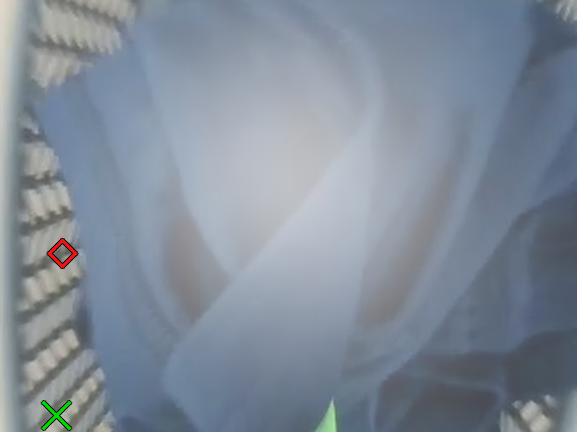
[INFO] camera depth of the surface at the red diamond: 10.2 inches
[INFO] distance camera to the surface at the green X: 10.2 inches
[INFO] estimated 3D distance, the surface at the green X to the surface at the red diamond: 2.9 inches
